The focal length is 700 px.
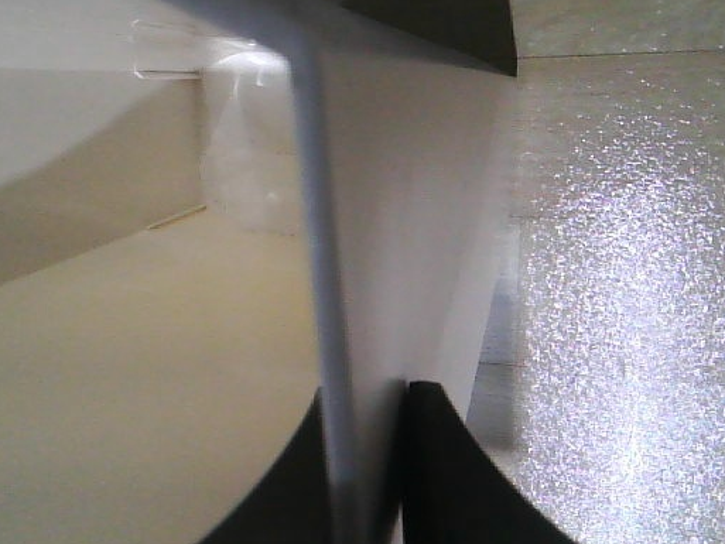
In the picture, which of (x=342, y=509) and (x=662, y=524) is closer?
(x=342, y=509)

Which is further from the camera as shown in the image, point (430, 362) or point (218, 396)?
point (218, 396)

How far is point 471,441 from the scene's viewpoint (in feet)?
0.314

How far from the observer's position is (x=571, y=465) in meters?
0.590

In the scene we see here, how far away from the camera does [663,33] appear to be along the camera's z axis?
1.788 ft

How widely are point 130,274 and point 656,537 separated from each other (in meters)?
0.457

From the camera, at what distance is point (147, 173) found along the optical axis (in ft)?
1.675

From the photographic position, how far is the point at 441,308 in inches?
7.27

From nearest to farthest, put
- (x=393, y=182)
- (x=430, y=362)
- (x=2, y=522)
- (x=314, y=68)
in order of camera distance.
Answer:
(x=314, y=68) < (x=393, y=182) < (x=430, y=362) < (x=2, y=522)

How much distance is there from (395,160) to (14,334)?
0.312m

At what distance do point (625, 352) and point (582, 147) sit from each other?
0.561 feet

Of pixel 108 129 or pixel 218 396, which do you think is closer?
pixel 218 396

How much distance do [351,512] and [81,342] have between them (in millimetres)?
309

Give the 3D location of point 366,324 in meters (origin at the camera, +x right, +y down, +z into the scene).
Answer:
(0.001, 0.007, 0.087)

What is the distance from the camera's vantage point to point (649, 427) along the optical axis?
571mm

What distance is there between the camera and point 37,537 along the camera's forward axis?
22.7cm

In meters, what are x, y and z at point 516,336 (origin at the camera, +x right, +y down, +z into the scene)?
(0.131, 0.055, 0.595)

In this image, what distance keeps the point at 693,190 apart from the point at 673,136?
0.045 m

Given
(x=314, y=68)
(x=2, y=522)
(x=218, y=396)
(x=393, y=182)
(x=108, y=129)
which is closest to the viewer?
(x=314, y=68)

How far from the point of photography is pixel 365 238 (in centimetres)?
8.3

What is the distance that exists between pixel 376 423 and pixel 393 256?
2.4 cm

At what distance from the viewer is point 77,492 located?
0.819 ft

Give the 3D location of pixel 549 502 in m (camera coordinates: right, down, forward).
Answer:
(0.172, 0.212, 0.650)
